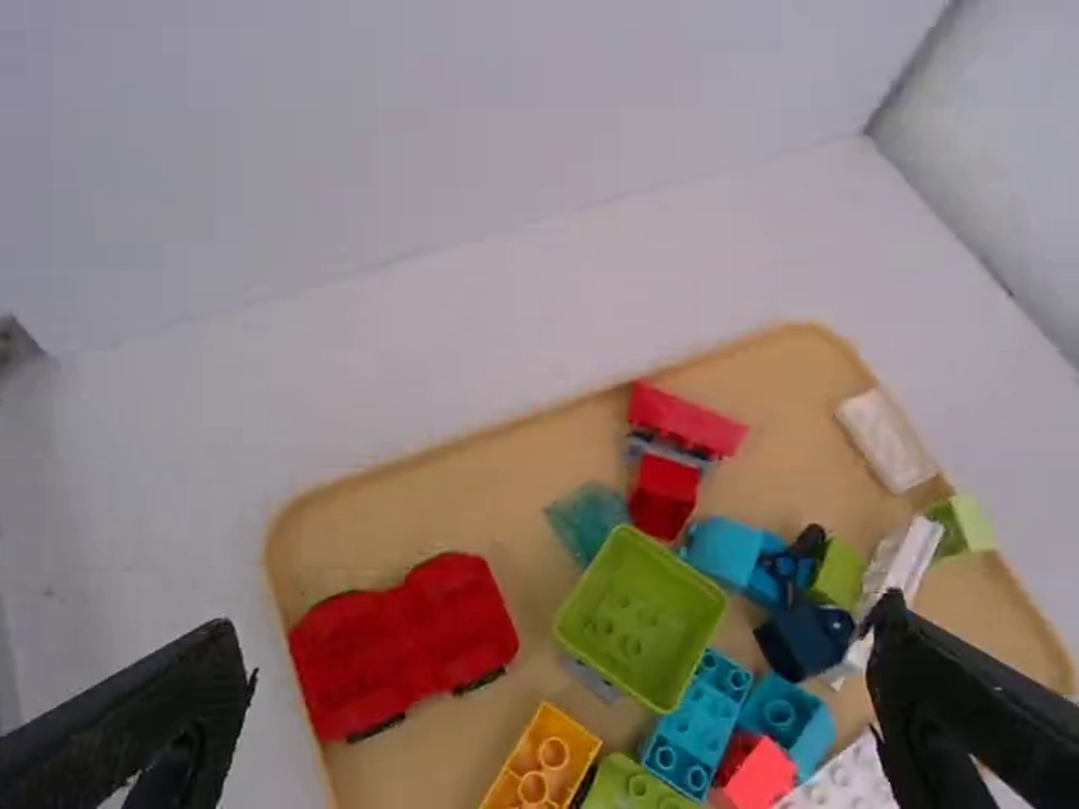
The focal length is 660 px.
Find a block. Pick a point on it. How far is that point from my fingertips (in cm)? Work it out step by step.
Where the fingertips would meet: at (557, 649), depth ≈ 9.5 cm
Block: at (781, 712), depth ≈ 31.4 cm
Ahead = object depth - fingertip depth = 31.4 - 9.5 = 21.9 cm
Right of the fingertips ≈ 10.8 cm
Down from the fingertips ≈ 11.0 cm
Total distance = √(ahead² + right² + down²) = √(21.9² + 10.8² + 11.0²) = 26.8 cm
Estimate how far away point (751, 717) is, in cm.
31.8
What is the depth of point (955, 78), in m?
0.515
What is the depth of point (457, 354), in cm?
40.2
